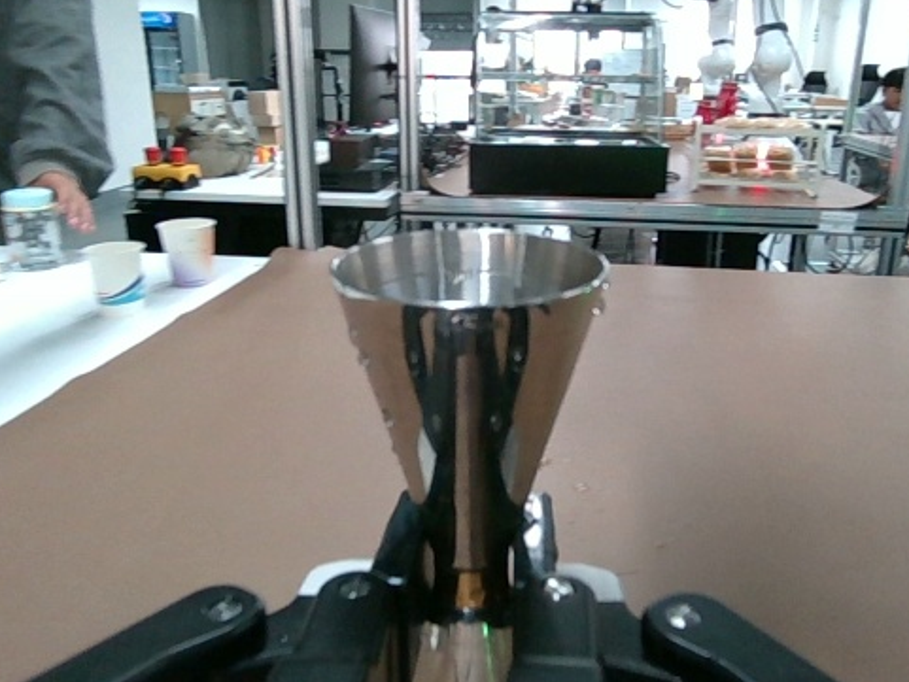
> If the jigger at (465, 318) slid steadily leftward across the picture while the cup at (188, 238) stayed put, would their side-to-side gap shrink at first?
Yes
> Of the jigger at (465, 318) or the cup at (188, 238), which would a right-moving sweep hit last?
The jigger
